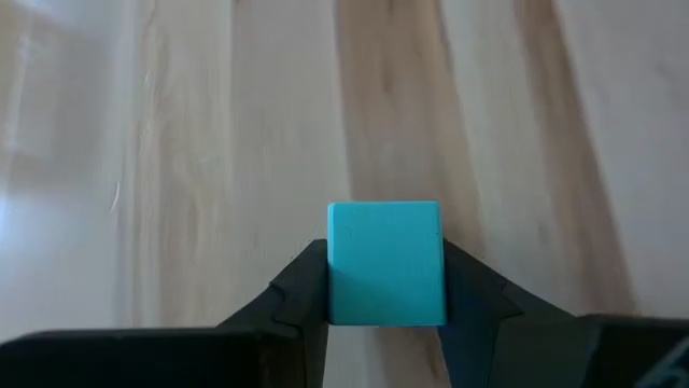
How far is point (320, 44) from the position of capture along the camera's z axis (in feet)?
0.469

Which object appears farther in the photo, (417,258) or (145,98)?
(145,98)

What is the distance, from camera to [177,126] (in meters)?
0.139

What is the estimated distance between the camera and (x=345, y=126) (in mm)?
133

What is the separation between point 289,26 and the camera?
146 mm

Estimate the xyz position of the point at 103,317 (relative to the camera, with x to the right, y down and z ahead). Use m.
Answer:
(-0.087, 0.043, 0.124)

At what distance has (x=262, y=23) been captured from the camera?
0.485 ft

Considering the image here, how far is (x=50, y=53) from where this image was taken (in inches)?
6.01

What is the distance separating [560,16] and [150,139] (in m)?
0.171

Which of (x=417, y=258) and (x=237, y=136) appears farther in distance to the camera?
(x=237, y=136)

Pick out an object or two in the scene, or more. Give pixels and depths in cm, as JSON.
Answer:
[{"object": "teal cube", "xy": [387, 264], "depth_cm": 8.7}]

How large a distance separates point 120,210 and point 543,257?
0.508 feet

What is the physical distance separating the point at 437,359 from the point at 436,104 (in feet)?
0.297

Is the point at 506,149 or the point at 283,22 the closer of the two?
the point at 506,149

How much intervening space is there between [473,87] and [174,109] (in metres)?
0.119

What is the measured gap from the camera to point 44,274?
5.08 inches

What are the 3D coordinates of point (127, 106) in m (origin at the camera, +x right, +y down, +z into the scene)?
(-0.091, -0.038, 0.143)

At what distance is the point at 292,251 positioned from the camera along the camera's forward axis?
0.407 feet
